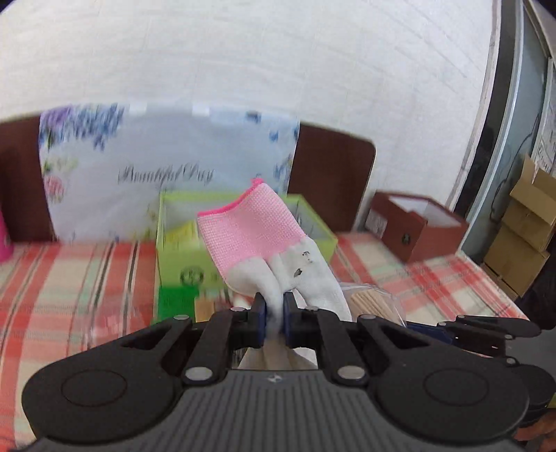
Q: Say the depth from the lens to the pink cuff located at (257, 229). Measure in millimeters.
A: Maybe 164 millimeters.
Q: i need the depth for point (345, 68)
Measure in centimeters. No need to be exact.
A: I'd say 44 centimeters.
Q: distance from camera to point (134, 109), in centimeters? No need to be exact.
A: Depth: 33 centimeters.
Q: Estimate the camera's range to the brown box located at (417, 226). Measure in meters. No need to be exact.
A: Roughly 0.51 meters.
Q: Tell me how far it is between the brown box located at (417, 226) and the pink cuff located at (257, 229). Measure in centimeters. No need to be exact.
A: It comes to 48 centimeters.
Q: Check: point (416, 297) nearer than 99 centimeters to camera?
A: Yes.
